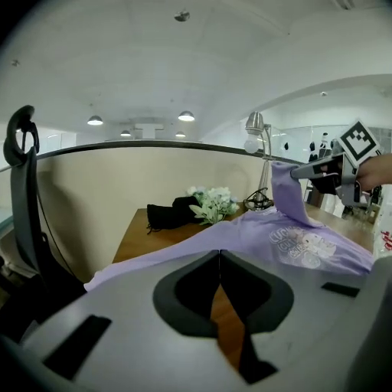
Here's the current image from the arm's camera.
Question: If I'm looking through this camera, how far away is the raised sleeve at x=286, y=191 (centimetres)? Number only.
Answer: 23.2

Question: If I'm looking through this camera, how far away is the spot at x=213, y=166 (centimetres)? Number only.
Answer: 50.5

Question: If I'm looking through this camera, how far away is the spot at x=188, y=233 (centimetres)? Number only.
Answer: 33.8

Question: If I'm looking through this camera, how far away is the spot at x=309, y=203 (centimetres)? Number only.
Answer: 92.9

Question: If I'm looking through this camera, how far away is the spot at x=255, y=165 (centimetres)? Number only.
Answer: 54.7

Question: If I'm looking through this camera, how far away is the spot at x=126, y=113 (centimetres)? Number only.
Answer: 360.2

